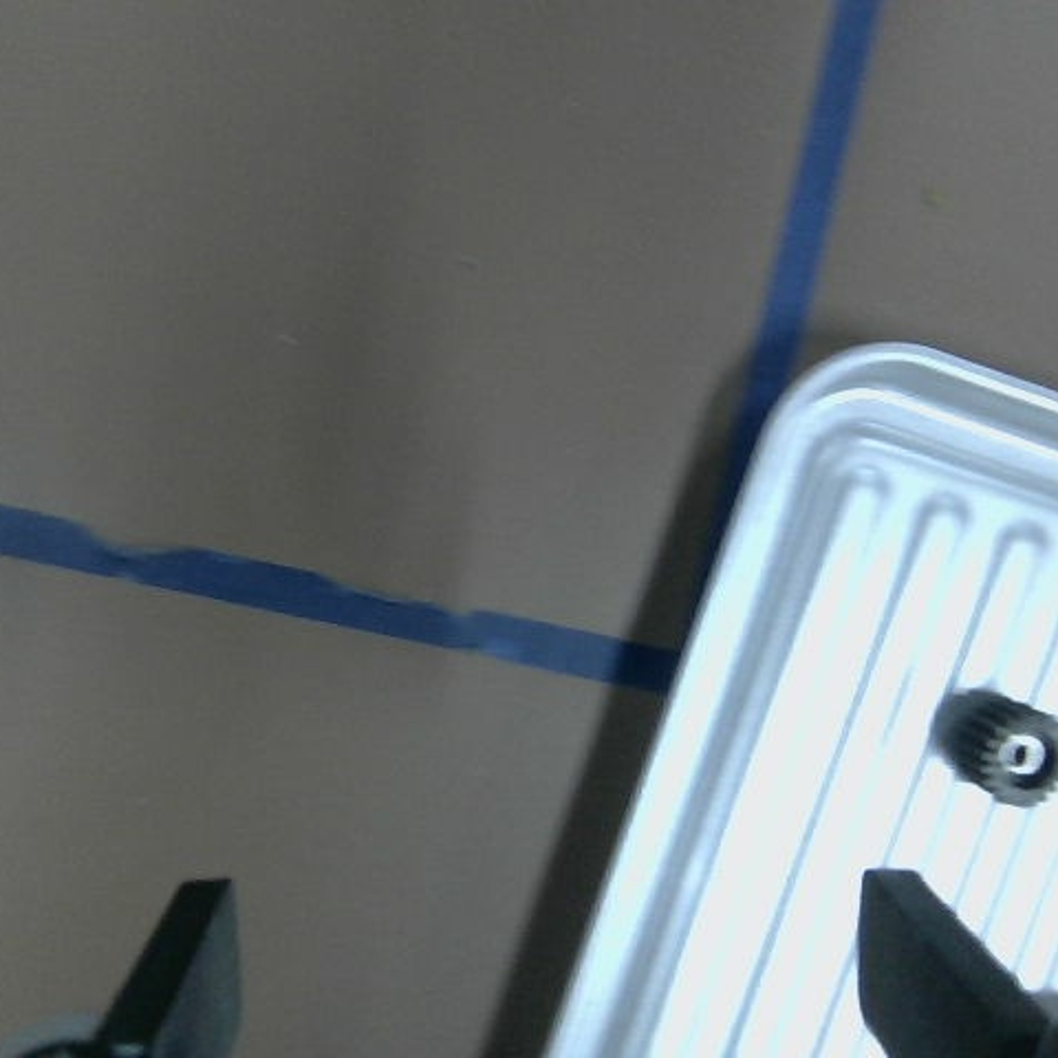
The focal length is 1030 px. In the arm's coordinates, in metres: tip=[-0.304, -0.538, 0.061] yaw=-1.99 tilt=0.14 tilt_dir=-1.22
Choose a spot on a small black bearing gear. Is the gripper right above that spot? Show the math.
Small black bearing gear: at (1006, 748)
Spot straight below the gripper: (491, 788)
Error right in the image ≈ 0.111 m
Error up in the image ≈ 0.007 m
Image right, in the arm's axes = (cos(yaw), sin(yaw)) = (cos(-1.99), sin(-1.99)) = (-0.407, -0.913)
Image up, in the arm's axes = (-sin(yaw), cos(yaw)) = (0.913, -0.407)
Move = error right × image right + error up × image up = 0.111 × (-0.407, -0.913) + 0.007 × (0.913, -0.407) = (-0.039, -0.104) m
Target = tip + move = (-0.304, -0.538) + (-0.039, -0.104) = (-0.343, -0.642) m
Length of the move = √((-0.039)² + (-0.104)²) = 0.111 m
Lined up (within 0.02 m)? 0.111 ≥ 0.02, so no
